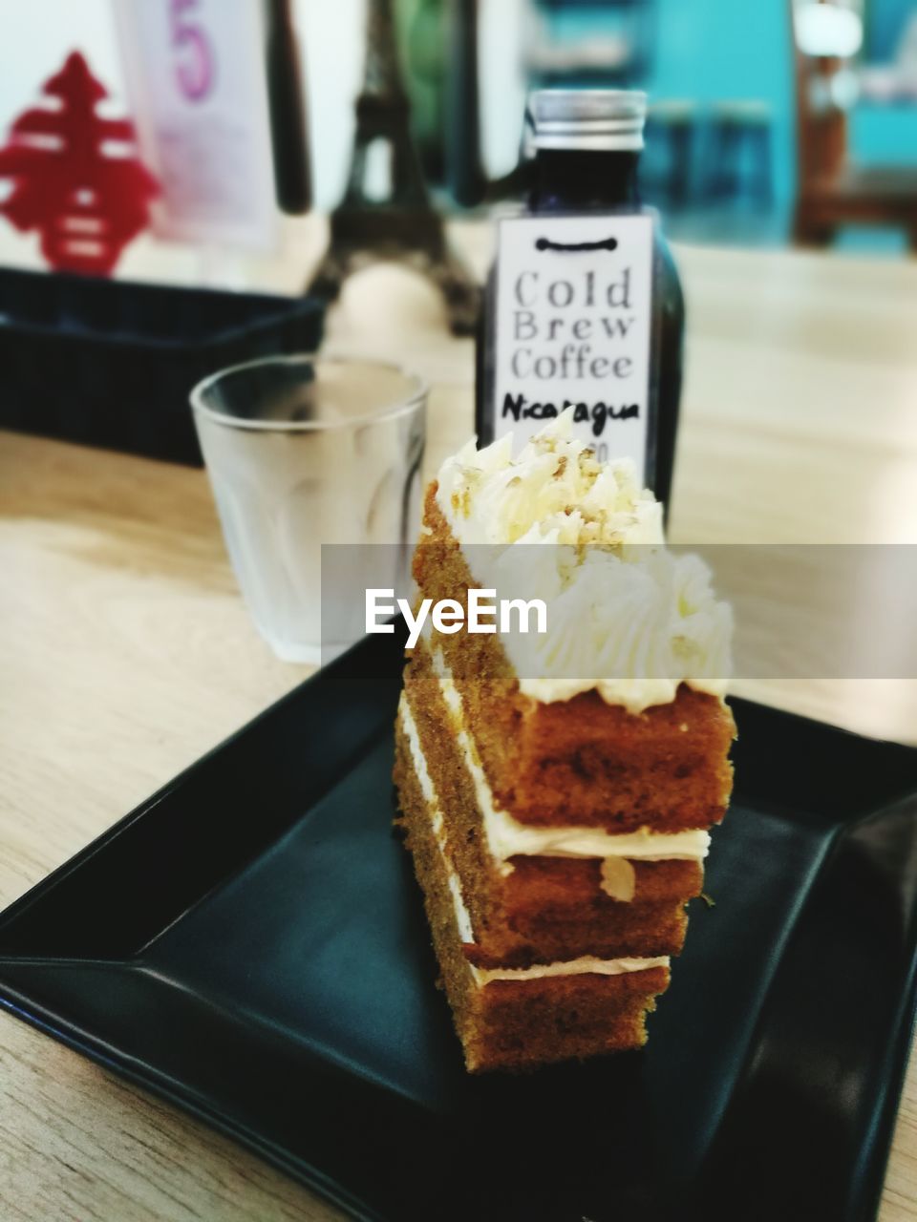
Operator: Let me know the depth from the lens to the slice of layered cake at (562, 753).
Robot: 29.0 centimeters
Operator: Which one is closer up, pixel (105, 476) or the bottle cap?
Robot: The bottle cap
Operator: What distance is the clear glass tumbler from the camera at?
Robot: 41.3 centimeters
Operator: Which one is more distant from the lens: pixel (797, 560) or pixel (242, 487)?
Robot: Pixel (797, 560)
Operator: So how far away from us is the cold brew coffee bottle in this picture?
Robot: 42.9 centimeters
